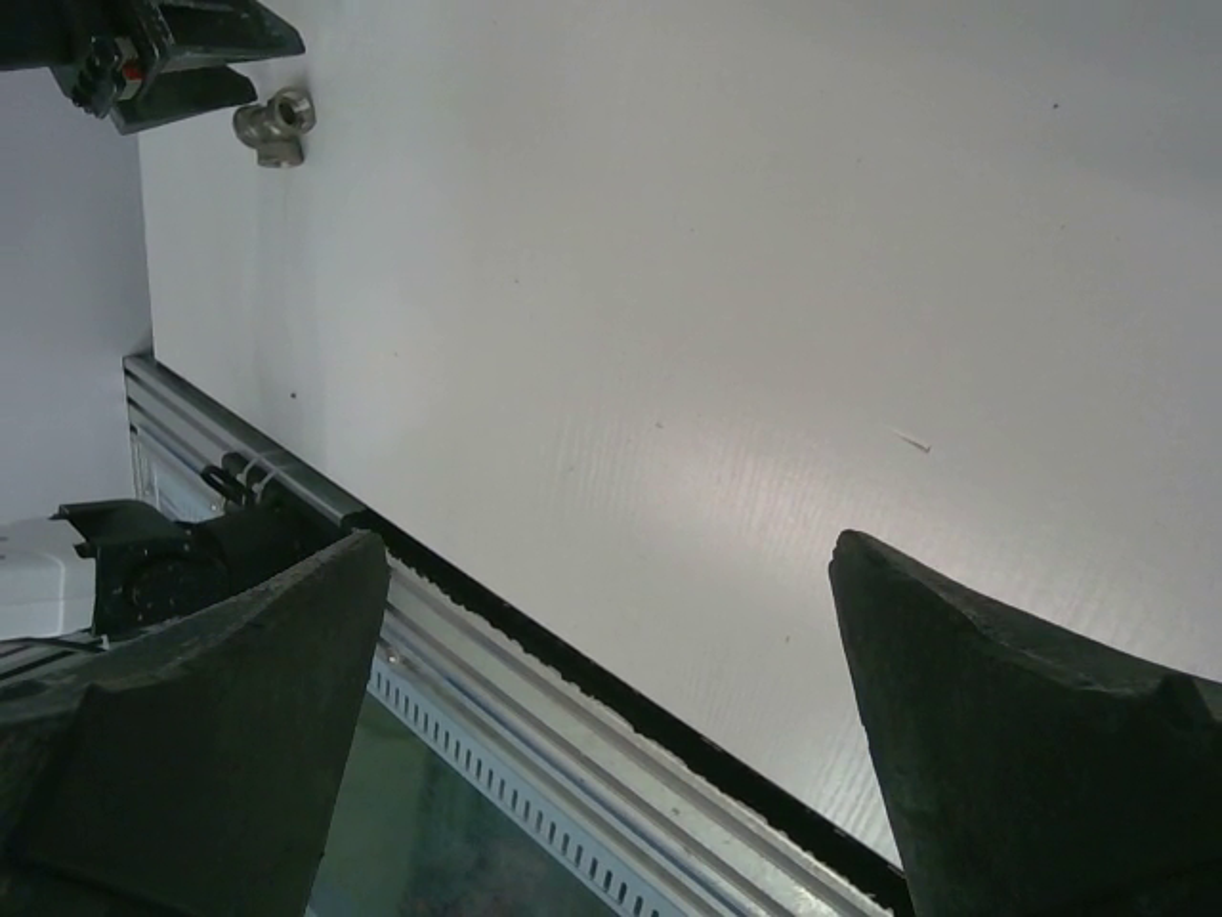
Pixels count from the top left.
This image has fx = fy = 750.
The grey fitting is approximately 4.7 cm in width.
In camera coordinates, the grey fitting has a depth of 44.4 cm.
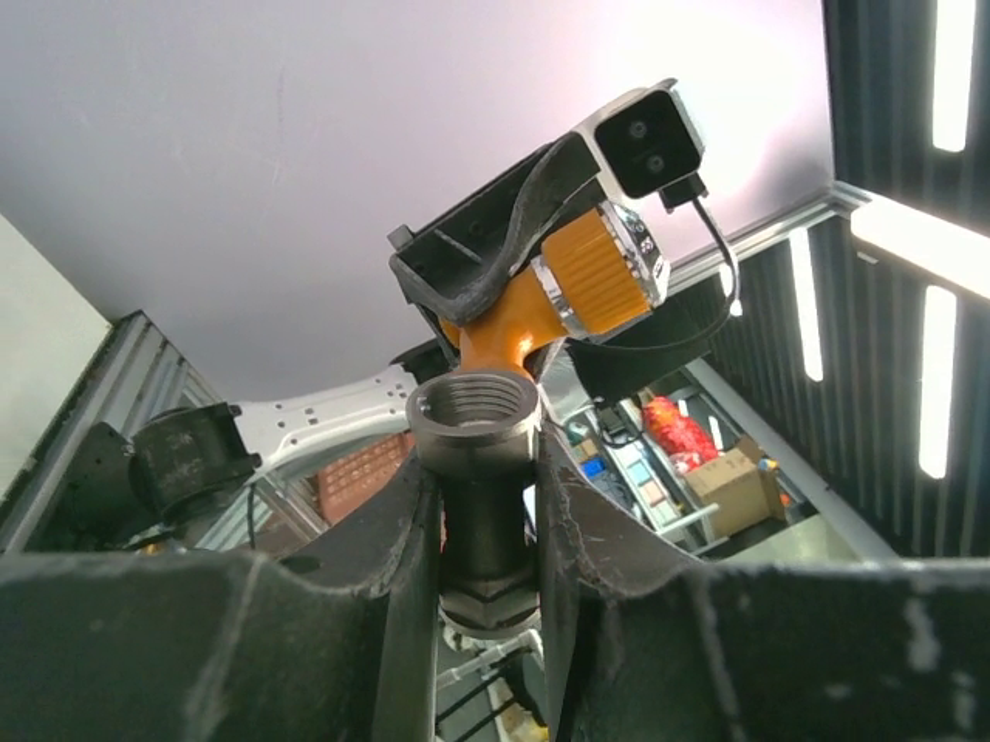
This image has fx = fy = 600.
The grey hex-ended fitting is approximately 2.4 cm in width.
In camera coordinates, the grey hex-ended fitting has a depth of 12.9 cm.
